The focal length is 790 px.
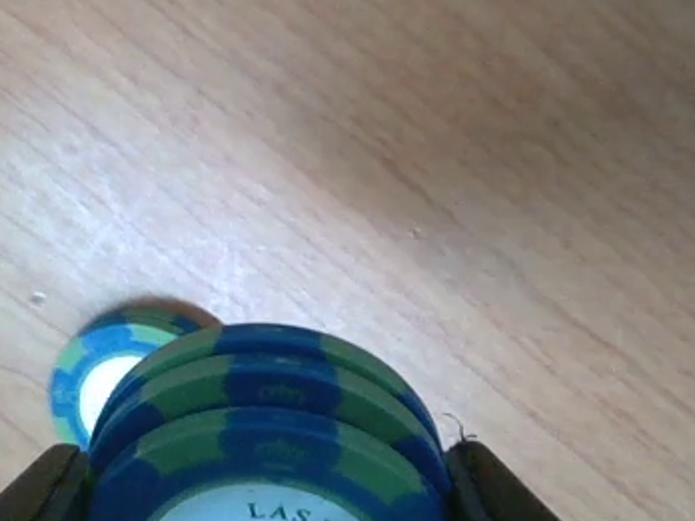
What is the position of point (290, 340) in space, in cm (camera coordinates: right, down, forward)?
(-0.6, 0.8, 8.4)

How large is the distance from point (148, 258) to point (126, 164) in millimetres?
18

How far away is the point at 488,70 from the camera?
12.5cm

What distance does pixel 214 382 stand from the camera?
3.07 inches

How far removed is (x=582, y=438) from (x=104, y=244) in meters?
0.093

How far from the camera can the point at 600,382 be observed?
0.142m

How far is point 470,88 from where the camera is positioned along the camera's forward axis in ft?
0.413

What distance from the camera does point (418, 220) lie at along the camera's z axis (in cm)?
13.5

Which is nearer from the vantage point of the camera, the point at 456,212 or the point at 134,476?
the point at 134,476

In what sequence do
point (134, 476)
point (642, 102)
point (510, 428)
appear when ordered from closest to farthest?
point (134, 476), point (642, 102), point (510, 428)

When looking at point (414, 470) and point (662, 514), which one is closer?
point (414, 470)

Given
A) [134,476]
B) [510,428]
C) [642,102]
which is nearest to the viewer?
[134,476]

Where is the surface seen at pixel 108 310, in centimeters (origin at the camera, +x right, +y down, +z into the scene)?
(-4.7, 1.0, 14.9)

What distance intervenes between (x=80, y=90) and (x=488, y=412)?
9.3 centimetres

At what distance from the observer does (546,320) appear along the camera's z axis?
5.48 inches

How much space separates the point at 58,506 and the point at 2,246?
0.288ft

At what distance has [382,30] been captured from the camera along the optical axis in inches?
4.89

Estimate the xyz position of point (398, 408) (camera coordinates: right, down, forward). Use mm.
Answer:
(5, 15, 82)

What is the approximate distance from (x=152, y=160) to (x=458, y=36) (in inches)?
2.23

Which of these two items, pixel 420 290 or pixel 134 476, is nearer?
pixel 134 476

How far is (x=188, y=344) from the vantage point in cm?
8.4

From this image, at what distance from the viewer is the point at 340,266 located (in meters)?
0.140

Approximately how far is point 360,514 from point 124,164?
0.274ft
